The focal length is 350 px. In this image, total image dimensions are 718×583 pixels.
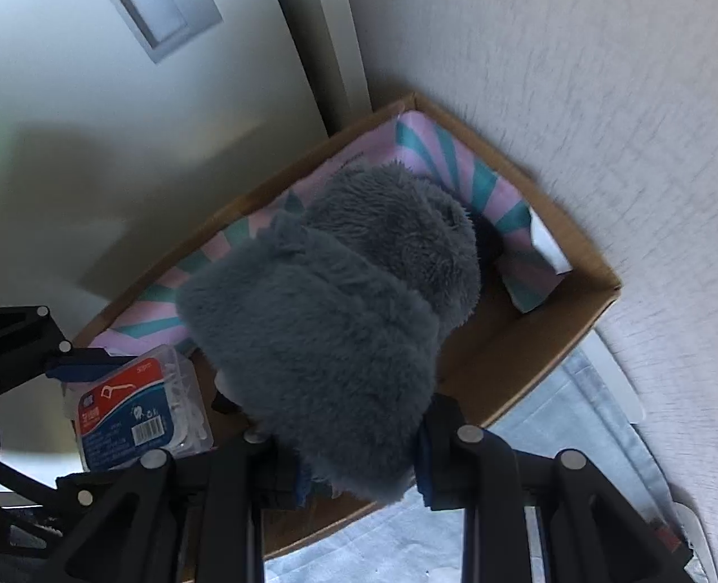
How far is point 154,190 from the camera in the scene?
0.769ft

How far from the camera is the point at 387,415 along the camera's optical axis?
7.7cm

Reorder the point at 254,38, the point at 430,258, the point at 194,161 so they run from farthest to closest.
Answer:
the point at 194,161 > the point at 254,38 > the point at 430,258

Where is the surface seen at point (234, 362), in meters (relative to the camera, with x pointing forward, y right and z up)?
(0.075, -0.028, -0.016)

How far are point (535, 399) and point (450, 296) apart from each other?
0.19 m

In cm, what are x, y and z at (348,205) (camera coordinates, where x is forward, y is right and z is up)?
(9.3, -0.3, 2.4)

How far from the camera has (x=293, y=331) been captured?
0.254 feet

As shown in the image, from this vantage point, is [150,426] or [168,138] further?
[168,138]

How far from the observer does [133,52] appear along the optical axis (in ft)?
0.47

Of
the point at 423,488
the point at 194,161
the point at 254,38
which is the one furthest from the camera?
the point at 194,161

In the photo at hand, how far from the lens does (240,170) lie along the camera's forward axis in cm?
27.7

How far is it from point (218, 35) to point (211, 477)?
24.6 centimetres

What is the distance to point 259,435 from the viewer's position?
74mm

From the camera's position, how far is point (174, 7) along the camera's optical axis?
0.13 meters

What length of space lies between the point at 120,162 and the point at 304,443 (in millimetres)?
242

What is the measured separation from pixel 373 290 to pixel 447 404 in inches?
1.44

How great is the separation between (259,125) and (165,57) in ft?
0.34

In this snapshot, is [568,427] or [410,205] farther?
[568,427]

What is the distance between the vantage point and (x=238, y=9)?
0.540ft

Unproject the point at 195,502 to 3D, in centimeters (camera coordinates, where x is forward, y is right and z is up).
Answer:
(5.9, -3.5, -4.6)

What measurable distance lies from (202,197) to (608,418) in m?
0.38

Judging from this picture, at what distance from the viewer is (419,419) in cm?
8.1
